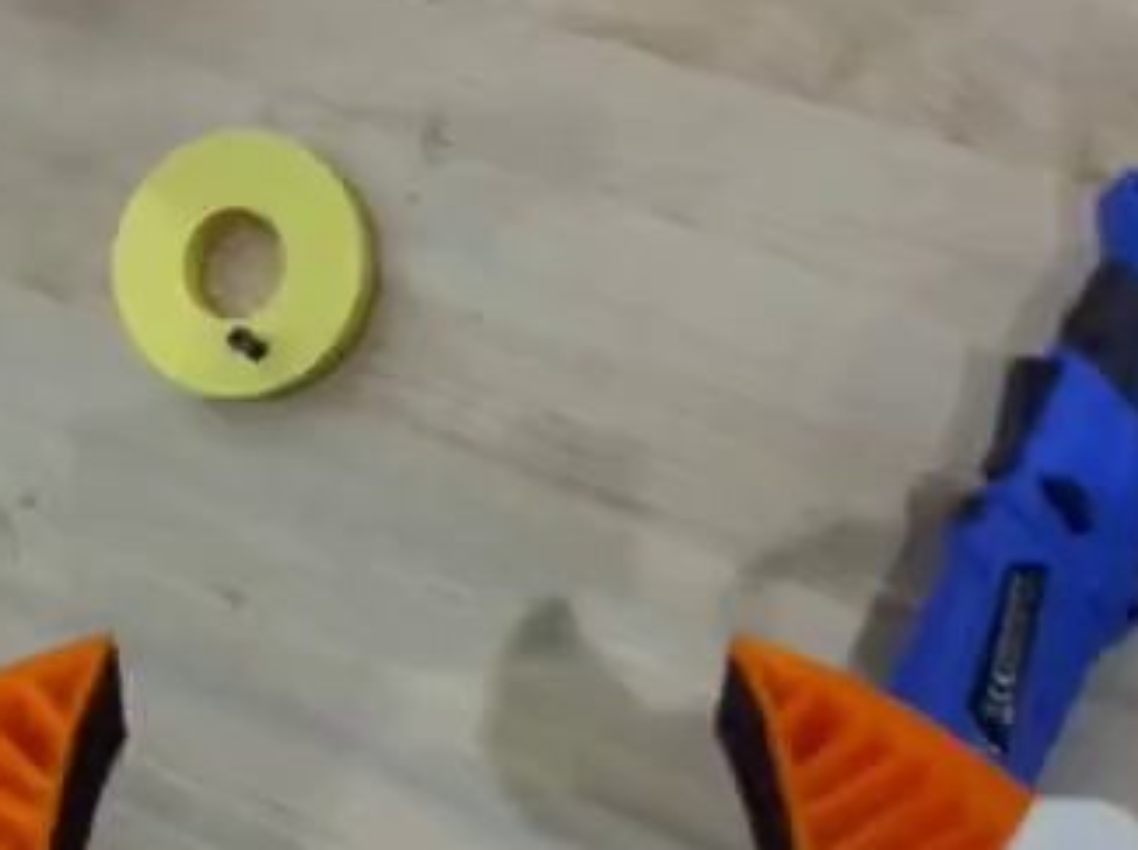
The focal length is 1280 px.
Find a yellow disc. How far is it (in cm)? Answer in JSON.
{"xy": [243, 173], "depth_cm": 42.2}
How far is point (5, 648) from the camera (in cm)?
47.3
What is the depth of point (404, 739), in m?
0.43
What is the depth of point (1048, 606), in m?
0.34
